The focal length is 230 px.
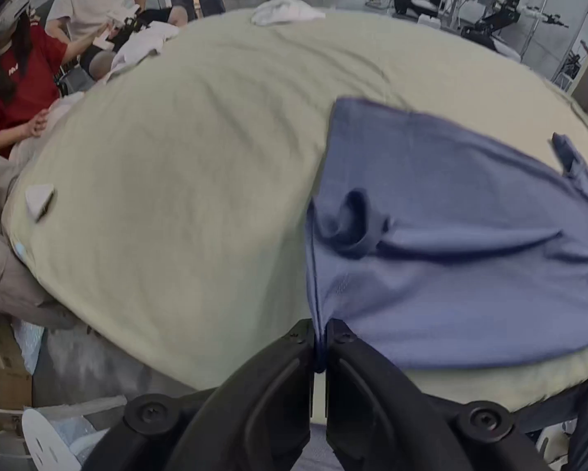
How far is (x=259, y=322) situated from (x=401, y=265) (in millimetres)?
124

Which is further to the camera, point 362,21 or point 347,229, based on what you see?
point 362,21

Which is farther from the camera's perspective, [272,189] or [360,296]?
[272,189]

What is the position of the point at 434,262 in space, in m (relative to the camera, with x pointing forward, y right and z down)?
(0.178, 0.122, 0.025)

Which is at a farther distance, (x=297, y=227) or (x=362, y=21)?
(x=362, y=21)

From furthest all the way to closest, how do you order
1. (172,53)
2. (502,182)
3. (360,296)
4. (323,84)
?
1. (172,53)
2. (323,84)
3. (502,182)
4. (360,296)

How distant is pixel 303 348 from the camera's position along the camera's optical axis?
84mm

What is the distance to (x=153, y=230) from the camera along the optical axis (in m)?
0.209

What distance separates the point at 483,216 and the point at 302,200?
0.189m

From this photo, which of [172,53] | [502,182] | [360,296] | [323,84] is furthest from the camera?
[172,53]

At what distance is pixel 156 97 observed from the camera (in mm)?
330

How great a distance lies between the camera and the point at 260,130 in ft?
0.840

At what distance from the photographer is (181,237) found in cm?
20.4

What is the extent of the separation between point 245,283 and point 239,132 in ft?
0.583

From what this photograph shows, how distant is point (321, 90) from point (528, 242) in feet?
1.100

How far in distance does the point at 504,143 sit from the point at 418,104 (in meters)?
0.145

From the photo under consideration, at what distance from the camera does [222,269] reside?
0.627 feet

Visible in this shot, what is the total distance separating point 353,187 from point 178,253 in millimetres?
173

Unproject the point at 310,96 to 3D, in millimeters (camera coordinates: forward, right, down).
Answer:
(282, 18, -191)

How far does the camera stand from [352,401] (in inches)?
2.66

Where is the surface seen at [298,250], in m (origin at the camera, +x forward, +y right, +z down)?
(0.193, 0.004, 0.013)

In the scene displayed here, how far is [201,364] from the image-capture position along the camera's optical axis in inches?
6.48

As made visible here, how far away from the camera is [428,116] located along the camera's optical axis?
248mm
